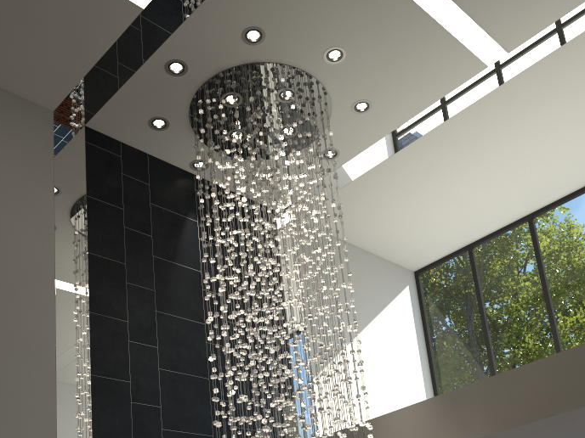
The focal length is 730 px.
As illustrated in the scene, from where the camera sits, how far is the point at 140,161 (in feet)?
24.4

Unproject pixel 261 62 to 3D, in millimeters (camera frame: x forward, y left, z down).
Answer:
(6699, 252, -1255)

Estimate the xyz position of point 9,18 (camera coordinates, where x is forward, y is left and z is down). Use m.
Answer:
(6.10, 2.09, -1.42)

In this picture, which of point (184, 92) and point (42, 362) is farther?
point (184, 92)

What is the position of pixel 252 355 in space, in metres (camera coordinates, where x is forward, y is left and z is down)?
(5.92, 0.33, 1.08)

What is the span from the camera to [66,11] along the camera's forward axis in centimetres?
610

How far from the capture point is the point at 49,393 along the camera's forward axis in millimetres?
5564

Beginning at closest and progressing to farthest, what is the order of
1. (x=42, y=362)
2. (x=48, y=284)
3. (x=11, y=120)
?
(x=42, y=362) → (x=48, y=284) → (x=11, y=120)

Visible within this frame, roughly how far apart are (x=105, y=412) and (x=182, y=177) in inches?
109

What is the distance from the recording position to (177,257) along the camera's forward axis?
719 cm

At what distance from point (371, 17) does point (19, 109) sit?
9.86 ft

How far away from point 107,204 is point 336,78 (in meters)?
2.30

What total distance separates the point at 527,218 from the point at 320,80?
3649 millimetres

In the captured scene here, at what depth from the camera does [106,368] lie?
19.8 ft

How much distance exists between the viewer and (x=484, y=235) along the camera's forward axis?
9.56 meters

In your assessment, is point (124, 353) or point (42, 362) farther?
point (124, 353)

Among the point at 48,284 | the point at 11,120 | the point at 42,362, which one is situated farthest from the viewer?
the point at 11,120

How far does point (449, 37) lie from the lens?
666 centimetres

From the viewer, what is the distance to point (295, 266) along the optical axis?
648 centimetres

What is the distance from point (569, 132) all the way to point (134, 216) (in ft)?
14.6

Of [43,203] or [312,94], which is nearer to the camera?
[43,203]

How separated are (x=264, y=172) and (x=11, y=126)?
2135mm

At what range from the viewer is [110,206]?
691 cm
